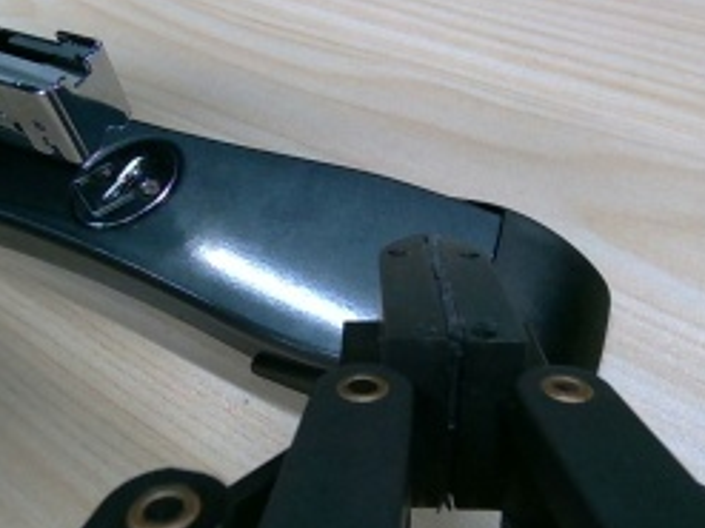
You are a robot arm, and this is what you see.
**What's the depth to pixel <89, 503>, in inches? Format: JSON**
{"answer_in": 4.6}

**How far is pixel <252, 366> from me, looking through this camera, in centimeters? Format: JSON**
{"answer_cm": 12.5}

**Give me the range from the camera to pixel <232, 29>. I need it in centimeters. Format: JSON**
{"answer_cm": 20.6}

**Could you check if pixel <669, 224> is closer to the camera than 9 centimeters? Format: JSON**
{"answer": false}

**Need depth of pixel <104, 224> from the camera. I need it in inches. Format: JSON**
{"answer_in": 5.3}

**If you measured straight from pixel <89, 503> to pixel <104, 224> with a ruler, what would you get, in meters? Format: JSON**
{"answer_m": 0.057}

